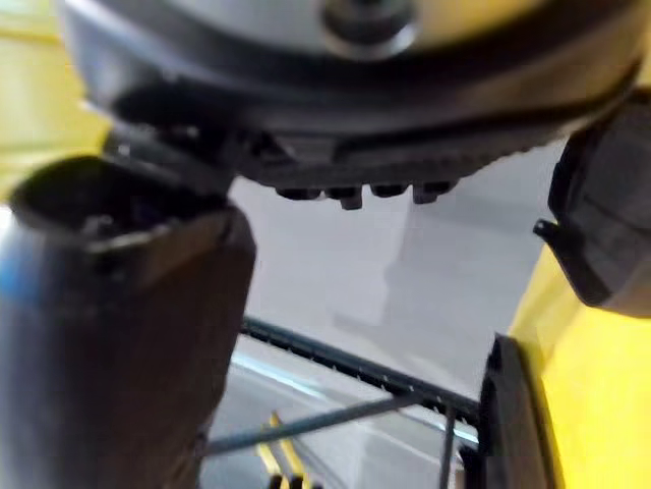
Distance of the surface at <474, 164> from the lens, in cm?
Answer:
About 6.8 cm
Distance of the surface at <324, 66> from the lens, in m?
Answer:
About 0.045 m
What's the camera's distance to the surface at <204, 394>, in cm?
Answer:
About 6.5 cm
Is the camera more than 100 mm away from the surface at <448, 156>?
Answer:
No
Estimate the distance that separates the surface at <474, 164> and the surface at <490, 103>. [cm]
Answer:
About 2.1 cm
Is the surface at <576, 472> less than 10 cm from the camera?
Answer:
No
